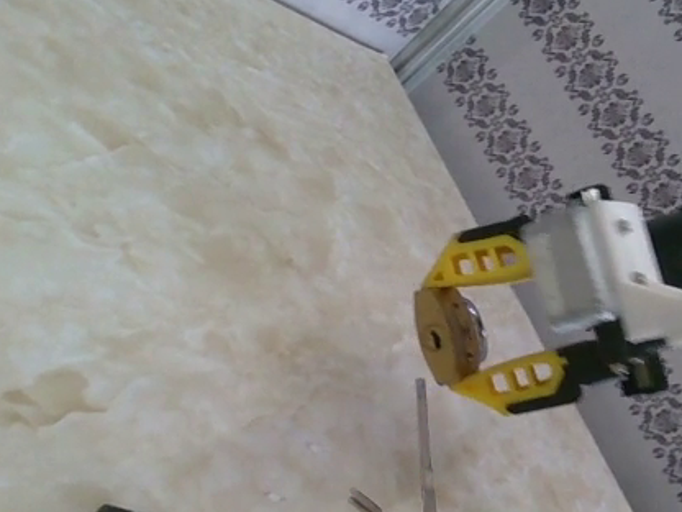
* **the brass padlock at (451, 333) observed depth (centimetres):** 31.1
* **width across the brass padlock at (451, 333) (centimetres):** 3.3
